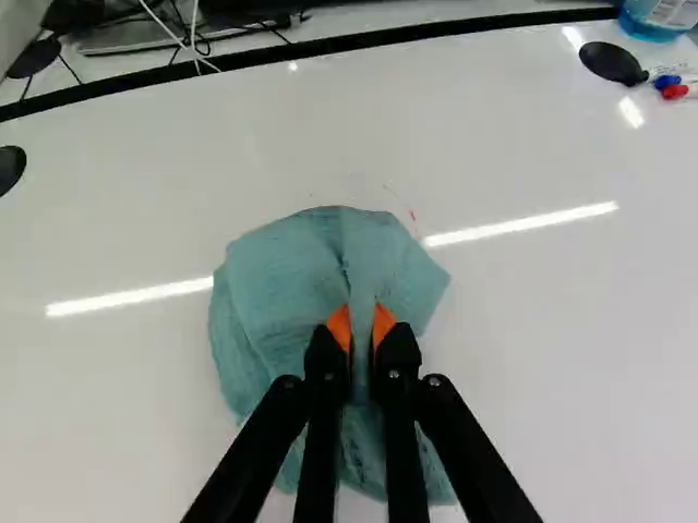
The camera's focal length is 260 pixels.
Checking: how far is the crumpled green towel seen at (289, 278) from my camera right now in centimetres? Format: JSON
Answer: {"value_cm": 17.8}
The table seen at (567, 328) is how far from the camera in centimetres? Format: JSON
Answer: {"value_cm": 23.1}
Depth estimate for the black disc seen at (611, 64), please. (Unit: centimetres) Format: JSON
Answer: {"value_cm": 34.4}
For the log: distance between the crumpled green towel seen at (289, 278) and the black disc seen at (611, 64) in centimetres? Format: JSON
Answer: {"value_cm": 52.1}
